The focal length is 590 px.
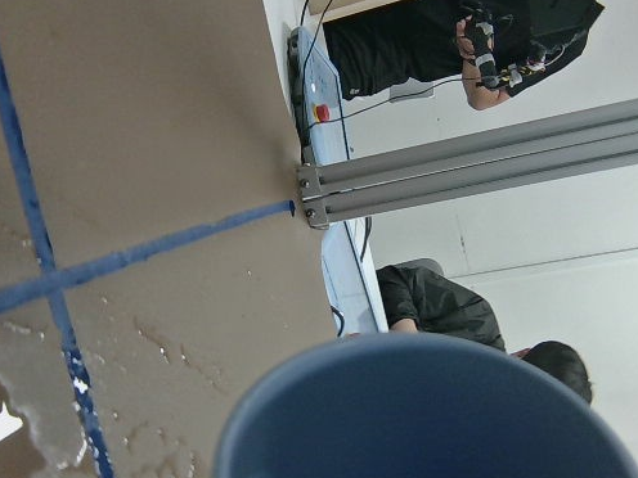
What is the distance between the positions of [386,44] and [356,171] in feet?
3.38

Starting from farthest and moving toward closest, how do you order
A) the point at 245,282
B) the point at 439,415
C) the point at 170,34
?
the point at 245,282 > the point at 170,34 > the point at 439,415

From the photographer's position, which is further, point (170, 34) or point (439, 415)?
point (170, 34)

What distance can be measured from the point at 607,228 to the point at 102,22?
236.7cm

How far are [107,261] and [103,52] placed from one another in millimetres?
126

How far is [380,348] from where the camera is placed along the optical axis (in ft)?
0.55

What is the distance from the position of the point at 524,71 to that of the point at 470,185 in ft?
2.67

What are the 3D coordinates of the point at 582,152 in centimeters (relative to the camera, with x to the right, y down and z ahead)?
(24.8, -8.2, 55.0)

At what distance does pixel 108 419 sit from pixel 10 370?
6.6 cm

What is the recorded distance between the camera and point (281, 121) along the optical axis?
2.050ft

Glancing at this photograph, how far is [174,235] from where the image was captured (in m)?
0.39

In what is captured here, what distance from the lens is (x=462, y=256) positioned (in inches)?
98.95

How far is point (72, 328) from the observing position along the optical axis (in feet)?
0.95

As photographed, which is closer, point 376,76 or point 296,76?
point 296,76

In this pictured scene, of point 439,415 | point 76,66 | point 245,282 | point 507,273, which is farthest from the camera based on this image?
point 507,273

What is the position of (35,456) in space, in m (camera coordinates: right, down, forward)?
(-0.120, 0.092, 0.257)

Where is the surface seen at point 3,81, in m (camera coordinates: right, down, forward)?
(-0.143, -0.072, 0.277)

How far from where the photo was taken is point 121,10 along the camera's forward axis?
14.90 inches

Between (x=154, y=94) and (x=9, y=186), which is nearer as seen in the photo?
(x=9, y=186)

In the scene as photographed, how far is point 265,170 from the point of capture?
56.2cm

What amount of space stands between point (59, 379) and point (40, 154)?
10.7 cm

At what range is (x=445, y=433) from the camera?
0.553 feet

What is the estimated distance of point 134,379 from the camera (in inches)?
12.91
